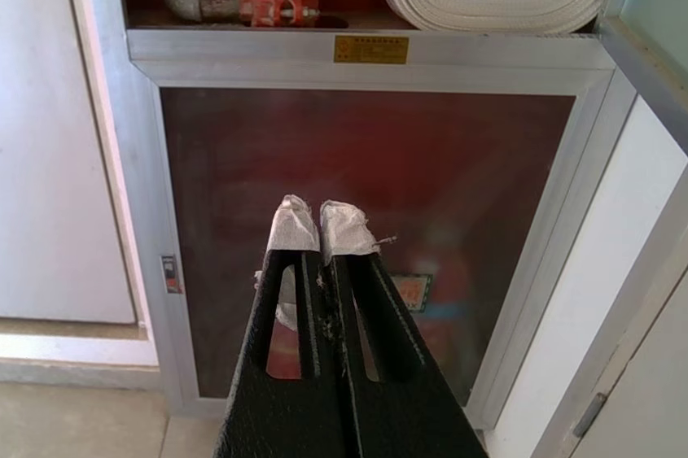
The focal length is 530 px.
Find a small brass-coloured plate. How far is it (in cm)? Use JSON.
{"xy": [358, 50], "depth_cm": 66.6}
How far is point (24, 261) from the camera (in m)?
1.233
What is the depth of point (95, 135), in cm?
101.3
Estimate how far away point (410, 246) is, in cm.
85.1
